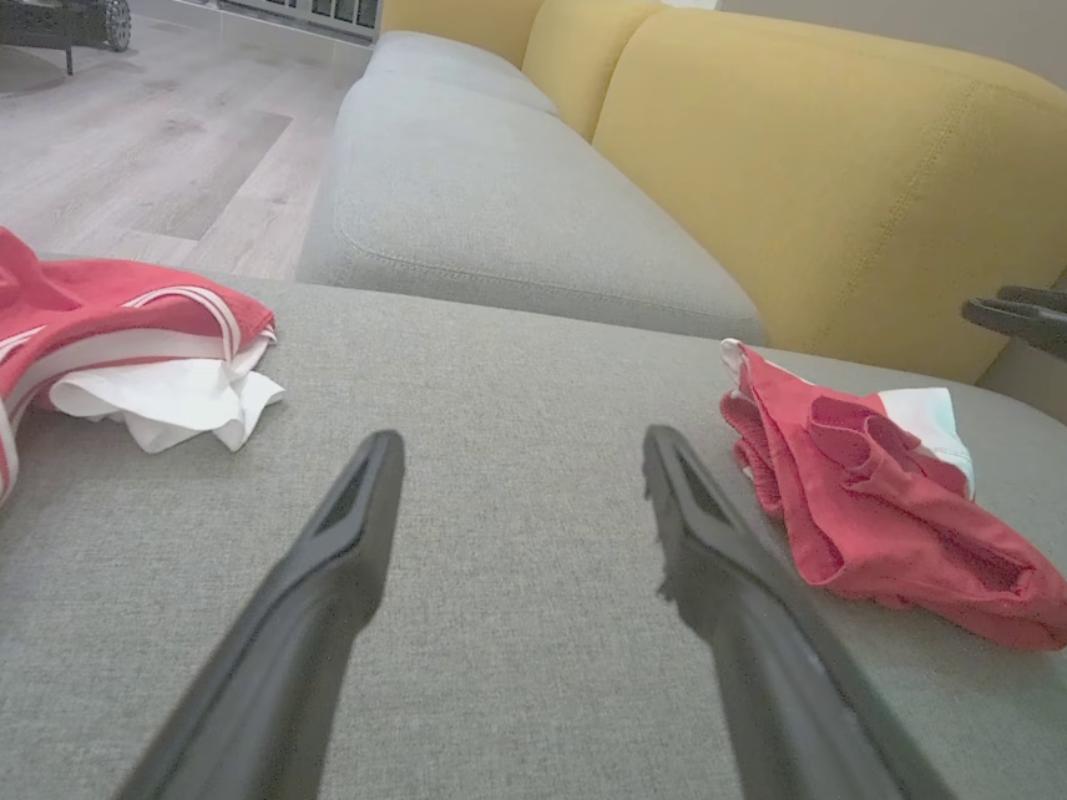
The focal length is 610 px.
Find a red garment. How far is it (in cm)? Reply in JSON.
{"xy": [899, 543], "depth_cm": 27.4}
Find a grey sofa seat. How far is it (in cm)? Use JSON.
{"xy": [527, 705], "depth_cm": 21.8}
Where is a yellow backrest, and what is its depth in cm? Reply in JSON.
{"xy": [876, 166], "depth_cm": 69.9}
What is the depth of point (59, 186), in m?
1.33
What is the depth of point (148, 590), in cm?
21.5
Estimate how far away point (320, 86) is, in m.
2.89
